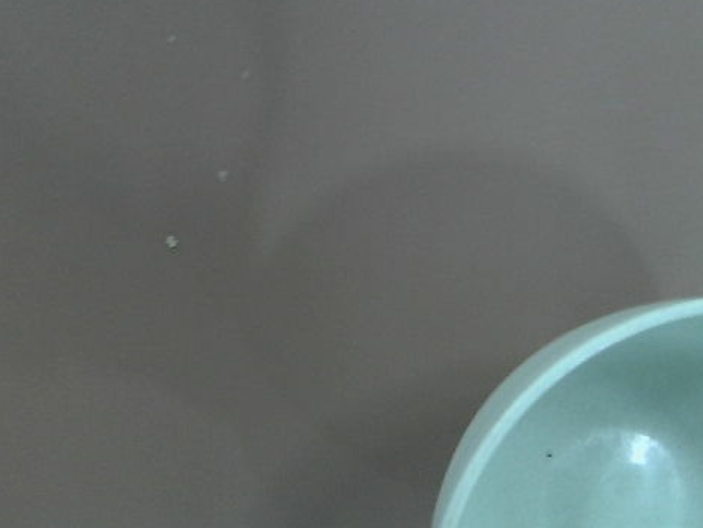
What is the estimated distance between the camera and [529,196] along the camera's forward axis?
0.20 metres

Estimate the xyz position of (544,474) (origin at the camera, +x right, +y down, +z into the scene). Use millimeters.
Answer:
(54, 59, 197)

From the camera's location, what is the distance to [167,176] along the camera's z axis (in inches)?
7.82

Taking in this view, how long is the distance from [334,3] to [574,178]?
0.09m

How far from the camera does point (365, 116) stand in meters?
0.20

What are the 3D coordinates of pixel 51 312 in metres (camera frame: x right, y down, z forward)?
(-0.085, 0.014, 0.203)

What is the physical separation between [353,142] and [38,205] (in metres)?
0.09

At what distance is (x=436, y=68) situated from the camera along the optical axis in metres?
0.20

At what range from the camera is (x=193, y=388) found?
8.19 inches

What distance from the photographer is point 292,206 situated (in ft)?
0.66

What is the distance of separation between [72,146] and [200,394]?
79 millimetres

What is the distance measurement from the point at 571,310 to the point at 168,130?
129mm

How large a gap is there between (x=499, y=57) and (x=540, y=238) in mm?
54

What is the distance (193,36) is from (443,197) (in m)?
0.08

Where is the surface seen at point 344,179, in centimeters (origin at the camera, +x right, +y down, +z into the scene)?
(-0.2, -2.4, 20.0)

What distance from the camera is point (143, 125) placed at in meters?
0.20

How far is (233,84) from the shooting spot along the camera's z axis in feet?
0.64

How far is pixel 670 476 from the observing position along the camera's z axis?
0.647 feet
